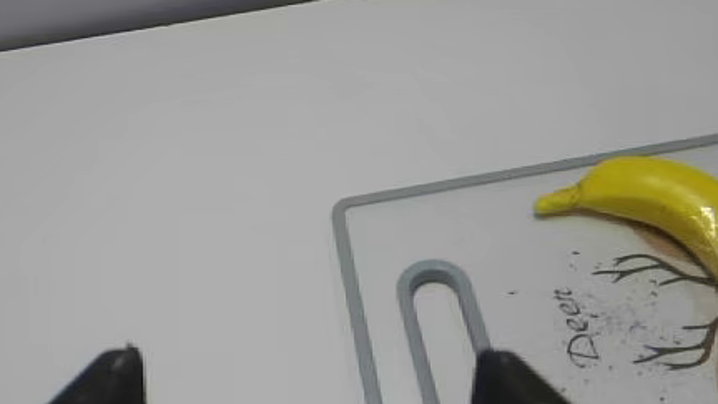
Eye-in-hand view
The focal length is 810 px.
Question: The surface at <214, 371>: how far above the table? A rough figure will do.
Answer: Relative to the table, the height of the surface at <214, 371> is 0 mm.

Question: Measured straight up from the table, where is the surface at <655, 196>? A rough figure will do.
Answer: Relative to the table, the height of the surface at <655, 196> is 33 mm.

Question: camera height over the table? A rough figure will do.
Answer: The lens's height over the table is 379 mm.

